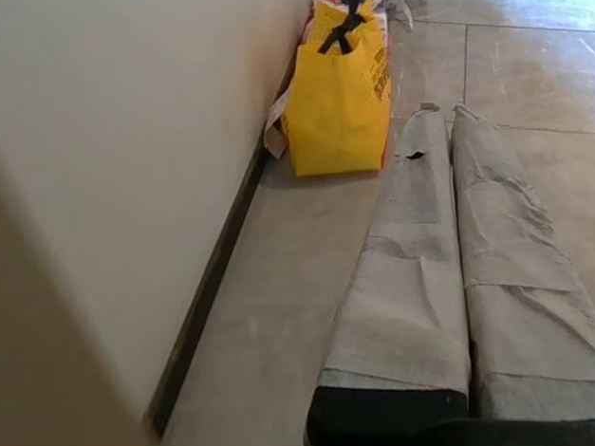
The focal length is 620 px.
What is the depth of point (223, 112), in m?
0.96
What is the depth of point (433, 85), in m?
1.36
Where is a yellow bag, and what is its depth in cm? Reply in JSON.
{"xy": [339, 100], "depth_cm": 100.1}
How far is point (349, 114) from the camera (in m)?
1.02
